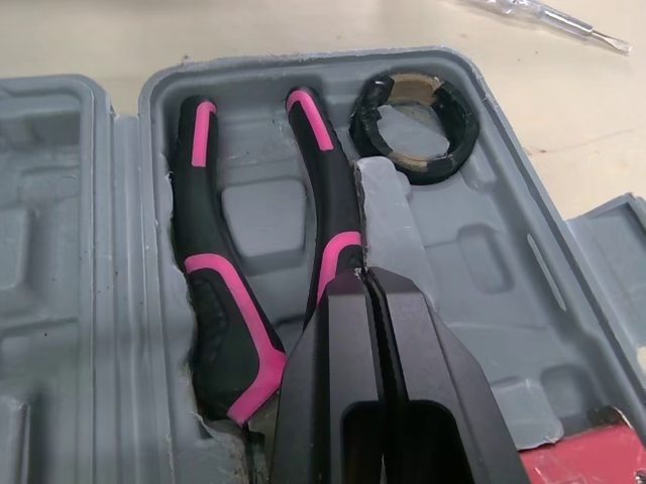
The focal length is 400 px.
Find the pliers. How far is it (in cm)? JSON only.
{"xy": [238, 358], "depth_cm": 8.9}
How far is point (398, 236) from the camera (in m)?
0.109
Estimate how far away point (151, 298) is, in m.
0.094
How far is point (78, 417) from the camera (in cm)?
8.1
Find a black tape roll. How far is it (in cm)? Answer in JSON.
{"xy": [396, 88], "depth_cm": 14.2}
